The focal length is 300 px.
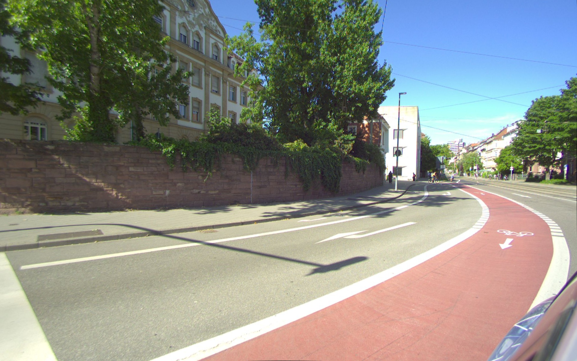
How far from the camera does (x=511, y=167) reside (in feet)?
257

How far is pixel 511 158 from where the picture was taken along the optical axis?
252 ft

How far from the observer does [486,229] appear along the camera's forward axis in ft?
28.2

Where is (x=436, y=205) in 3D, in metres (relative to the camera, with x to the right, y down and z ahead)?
(7.68, 1.39, 15.08)

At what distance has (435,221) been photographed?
9.89 meters

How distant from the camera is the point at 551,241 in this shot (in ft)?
22.8

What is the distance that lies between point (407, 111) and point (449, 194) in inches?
1486

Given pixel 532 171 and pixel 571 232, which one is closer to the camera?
pixel 571 232

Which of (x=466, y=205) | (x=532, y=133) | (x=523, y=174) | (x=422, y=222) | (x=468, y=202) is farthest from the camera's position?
(x=523, y=174)

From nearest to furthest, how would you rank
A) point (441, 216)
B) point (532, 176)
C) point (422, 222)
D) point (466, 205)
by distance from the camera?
point (422, 222) < point (441, 216) < point (466, 205) < point (532, 176)

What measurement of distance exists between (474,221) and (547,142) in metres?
58.2

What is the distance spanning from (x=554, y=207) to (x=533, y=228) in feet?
26.3

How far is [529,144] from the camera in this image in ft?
183

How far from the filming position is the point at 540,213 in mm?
11864

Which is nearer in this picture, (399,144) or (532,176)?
(399,144)

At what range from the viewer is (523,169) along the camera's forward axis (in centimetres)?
7743

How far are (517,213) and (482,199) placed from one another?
672 cm

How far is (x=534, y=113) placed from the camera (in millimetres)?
54913

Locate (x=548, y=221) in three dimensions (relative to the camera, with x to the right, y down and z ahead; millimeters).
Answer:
(8736, 1425, 9873)

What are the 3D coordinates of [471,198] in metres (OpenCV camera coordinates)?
(11.93, 1.33, 19.01)

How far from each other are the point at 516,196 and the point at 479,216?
1206 centimetres

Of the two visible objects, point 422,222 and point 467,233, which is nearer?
point 467,233

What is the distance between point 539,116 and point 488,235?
61.8 meters
